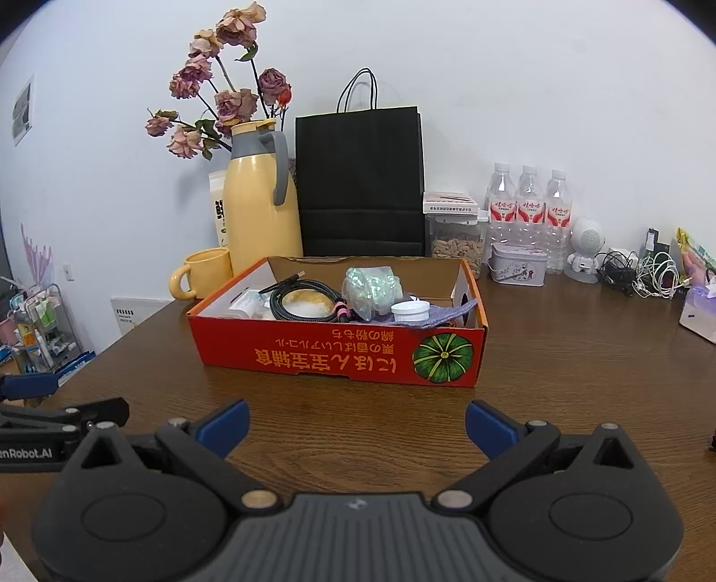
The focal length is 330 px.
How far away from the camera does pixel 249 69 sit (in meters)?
0.61

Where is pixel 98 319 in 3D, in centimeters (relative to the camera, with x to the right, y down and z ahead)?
(-121.7, -1.6, 120.6)

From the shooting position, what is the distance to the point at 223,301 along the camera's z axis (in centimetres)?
41.8

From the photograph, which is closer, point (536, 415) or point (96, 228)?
point (536, 415)

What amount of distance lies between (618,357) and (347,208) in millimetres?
538

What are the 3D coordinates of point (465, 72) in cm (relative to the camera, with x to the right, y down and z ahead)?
(22.3, -52.4, 52.3)

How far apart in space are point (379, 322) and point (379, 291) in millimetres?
36

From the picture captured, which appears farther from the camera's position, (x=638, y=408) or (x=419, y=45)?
(x=419, y=45)

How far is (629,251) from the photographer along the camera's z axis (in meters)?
0.55

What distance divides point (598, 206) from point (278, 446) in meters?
0.77

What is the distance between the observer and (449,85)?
1.800ft

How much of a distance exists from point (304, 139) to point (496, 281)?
0.47 m

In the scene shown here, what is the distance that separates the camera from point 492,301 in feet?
1.69

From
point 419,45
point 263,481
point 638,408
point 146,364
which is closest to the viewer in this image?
point 263,481

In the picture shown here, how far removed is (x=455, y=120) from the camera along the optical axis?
584mm

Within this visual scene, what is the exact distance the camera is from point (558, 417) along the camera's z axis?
271mm

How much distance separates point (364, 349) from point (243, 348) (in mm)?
137

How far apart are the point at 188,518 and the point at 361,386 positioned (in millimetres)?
296

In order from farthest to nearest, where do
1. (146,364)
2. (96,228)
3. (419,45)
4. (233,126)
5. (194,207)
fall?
(96,228) → (194,207) → (419,45) → (233,126) → (146,364)

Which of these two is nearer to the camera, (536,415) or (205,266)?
(536,415)

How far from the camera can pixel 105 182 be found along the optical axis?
0.87m

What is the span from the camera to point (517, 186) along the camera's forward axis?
606mm

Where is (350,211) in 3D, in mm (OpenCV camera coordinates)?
(-16, -219, 627)
